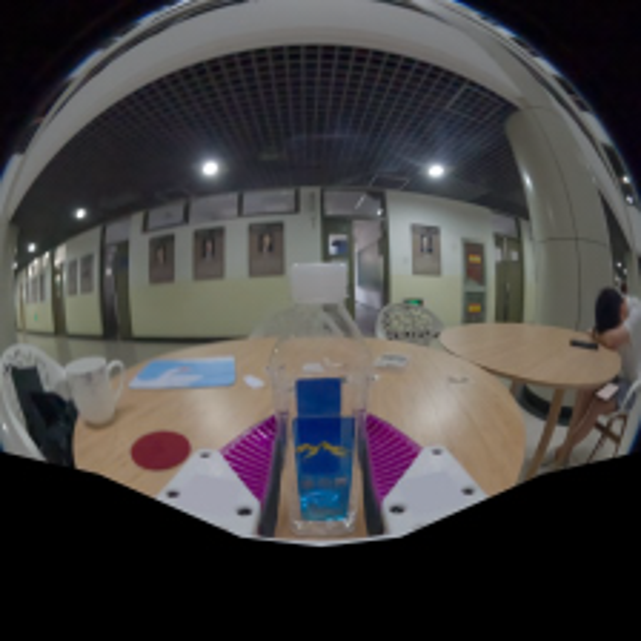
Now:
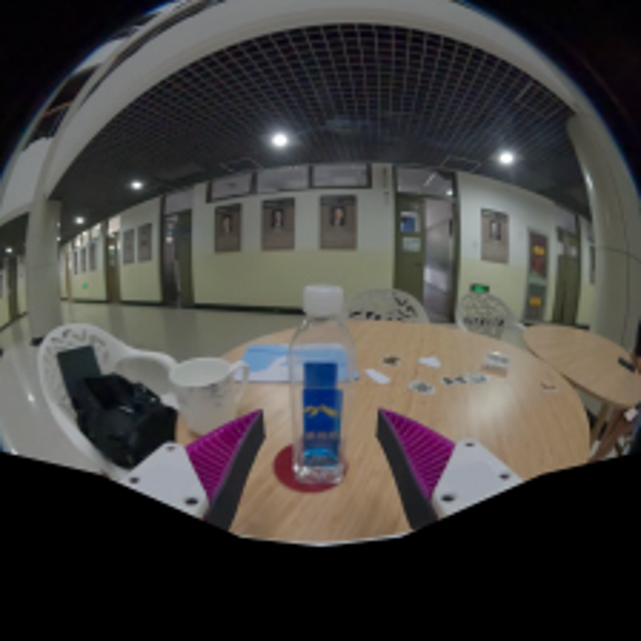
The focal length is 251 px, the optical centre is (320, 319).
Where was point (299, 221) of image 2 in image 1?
[228, 250]
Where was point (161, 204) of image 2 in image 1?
[102, 234]
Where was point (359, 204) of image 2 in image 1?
[286, 230]
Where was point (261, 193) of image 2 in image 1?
[193, 222]
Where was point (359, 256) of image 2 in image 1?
[287, 280]
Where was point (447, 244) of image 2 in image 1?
[378, 263]
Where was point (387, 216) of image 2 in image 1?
[315, 239]
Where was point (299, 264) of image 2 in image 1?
[229, 293]
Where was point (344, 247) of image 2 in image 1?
[273, 273]
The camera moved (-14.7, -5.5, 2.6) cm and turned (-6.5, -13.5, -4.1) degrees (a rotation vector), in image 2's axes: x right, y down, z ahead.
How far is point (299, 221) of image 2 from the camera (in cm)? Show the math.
In image 1: (228, 250)
Lens distortion: too large to triangulate
Estimated depth ~ 403.1 cm
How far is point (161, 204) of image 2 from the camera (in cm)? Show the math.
In image 1: (102, 234)
Lens distortion: too large to triangulate
Estimated depth ~ 444.0 cm
